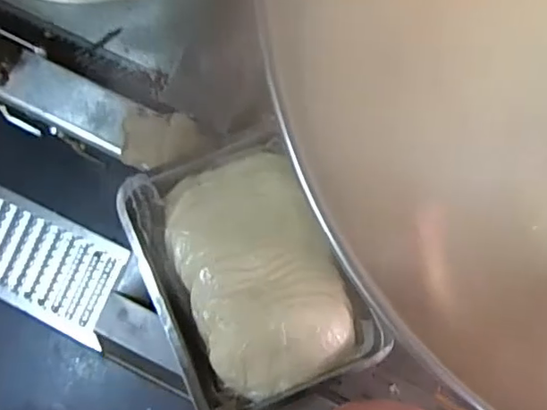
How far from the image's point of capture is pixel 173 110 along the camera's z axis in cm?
80.2

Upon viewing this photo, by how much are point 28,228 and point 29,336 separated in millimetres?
333

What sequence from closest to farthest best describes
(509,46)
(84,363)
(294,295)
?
(509,46), (294,295), (84,363)

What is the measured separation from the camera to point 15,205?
1772mm

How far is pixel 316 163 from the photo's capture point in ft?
1.991

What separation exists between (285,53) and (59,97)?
1.345 ft

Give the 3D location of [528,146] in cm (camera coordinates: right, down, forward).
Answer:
(26.8, -5.8, 56.8)

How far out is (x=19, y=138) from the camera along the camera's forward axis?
1740 millimetres

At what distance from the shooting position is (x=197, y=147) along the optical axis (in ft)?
2.581

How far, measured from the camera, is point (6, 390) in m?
1.727

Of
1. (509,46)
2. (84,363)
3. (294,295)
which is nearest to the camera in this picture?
(509,46)

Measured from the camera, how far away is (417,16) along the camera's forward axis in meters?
0.599

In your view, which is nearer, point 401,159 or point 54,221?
point 401,159

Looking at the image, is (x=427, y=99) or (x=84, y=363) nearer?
(x=427, y=99)

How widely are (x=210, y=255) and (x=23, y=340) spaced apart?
1306mm

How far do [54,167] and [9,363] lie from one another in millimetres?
628

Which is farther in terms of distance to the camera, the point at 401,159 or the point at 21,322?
the point at 21,322

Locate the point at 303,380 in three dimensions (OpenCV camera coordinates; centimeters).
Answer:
(4.0, 22.6, 68.5)

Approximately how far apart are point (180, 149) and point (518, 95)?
431mm

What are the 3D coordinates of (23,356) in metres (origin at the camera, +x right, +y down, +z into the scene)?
(-0.760, 0.481, 1.758)

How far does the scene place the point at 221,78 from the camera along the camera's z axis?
78.9cm

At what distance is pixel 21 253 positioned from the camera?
175.8 centimetres

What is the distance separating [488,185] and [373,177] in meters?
0.123
